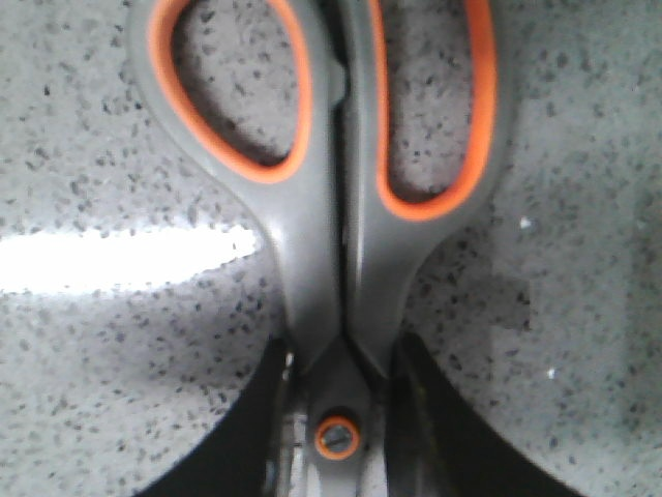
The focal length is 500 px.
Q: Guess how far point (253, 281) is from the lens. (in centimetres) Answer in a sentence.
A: Point (253, 281) is at a depth of 12.1 cm.
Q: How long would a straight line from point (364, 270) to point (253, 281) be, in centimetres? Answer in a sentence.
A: The distance of point (364, 270) from point (253, 281) is about 2.8 cm.
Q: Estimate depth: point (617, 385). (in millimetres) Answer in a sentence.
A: The estimated depth of point (617, 385) from the camera is 129 mm.
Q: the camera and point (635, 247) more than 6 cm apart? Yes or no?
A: yes
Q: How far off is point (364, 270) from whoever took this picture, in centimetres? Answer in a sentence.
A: Point (364, 270) sits 11.0 cm from the camera.
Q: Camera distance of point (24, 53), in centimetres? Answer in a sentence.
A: Point (24, 53) sits 10.9 cm from the camera.
